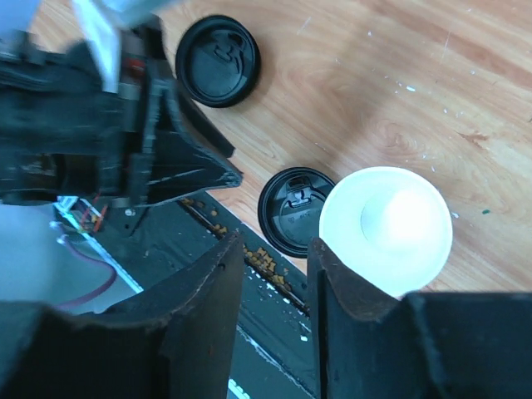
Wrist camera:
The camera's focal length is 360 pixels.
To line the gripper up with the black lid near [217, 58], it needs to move 7 centimeters to the left.
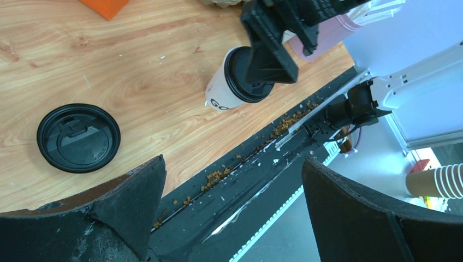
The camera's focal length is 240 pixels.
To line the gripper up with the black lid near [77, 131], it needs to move 21 centimeters to the left.
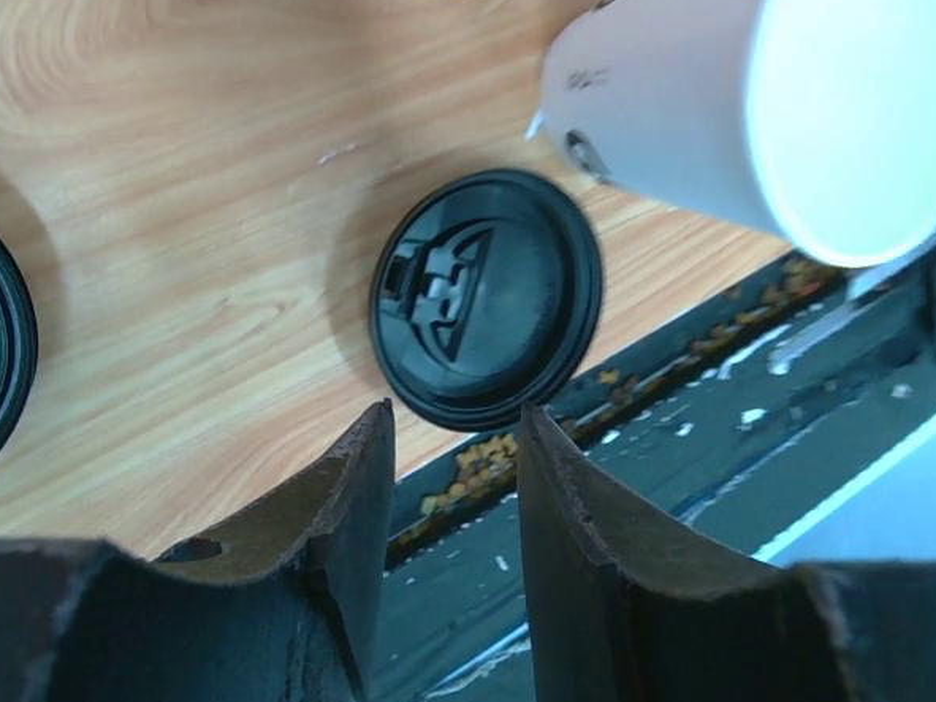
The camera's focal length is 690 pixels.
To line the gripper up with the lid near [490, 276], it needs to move 1 centimeter to the right.
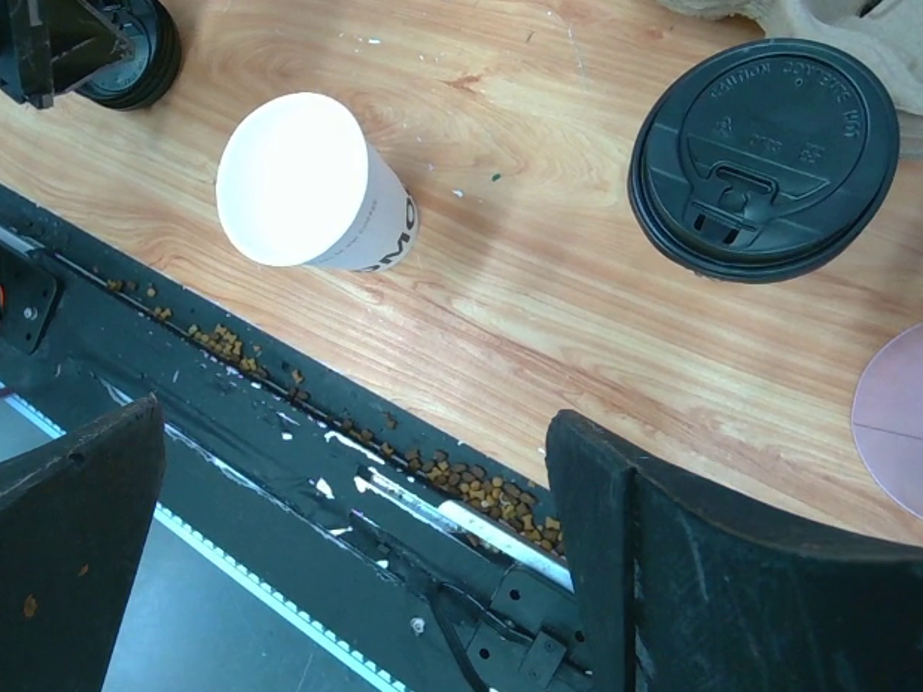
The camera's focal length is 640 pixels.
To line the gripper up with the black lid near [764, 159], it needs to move 15 centimeters to the right.
